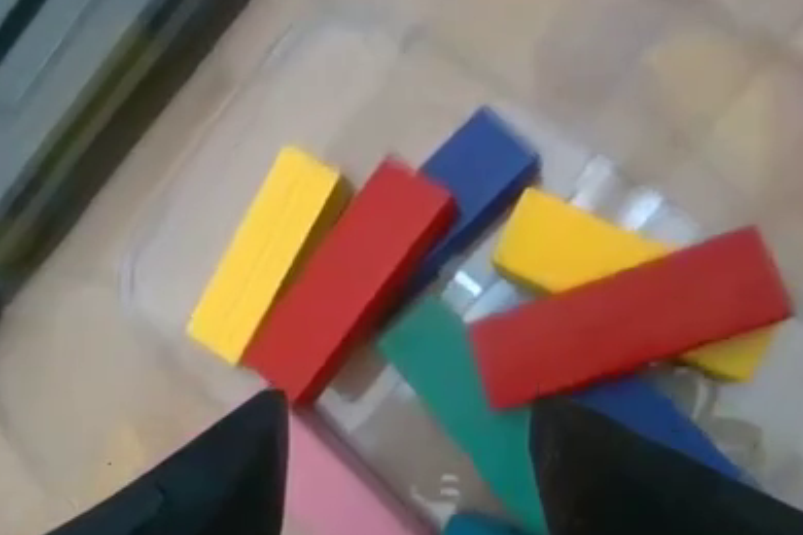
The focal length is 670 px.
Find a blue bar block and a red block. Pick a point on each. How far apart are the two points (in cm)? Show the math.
Blue bar block: at (480, 163), depth ≈ 19.8 cm
Red block: at (334, 301), depth ≈ 19.4 cm
Offset across the image ≈ 6.0 cm
Depth offset = 19.8 − 19.4 = 0.4 cm
Distance = √(offset across the image² + depth offset²) = √(6.0² + 0.4²) = 6.0 cm
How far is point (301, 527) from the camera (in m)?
0.223
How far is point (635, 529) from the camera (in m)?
0.075
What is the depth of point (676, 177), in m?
0.198
